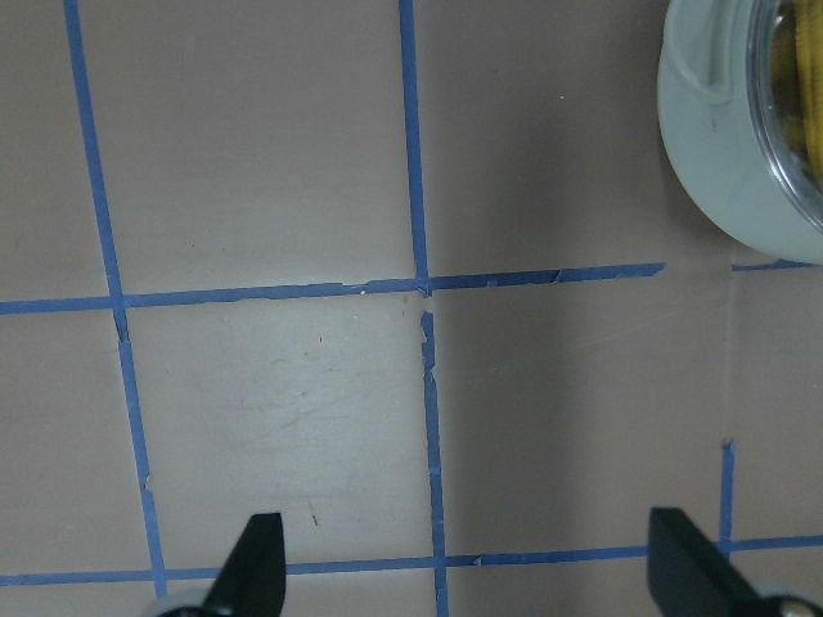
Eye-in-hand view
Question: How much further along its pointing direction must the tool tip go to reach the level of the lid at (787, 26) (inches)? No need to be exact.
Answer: 9 inches

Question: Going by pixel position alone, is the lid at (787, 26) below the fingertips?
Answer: no

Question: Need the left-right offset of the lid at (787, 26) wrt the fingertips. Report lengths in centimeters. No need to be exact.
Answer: 21 centimeters to the right

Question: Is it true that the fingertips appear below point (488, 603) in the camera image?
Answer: no

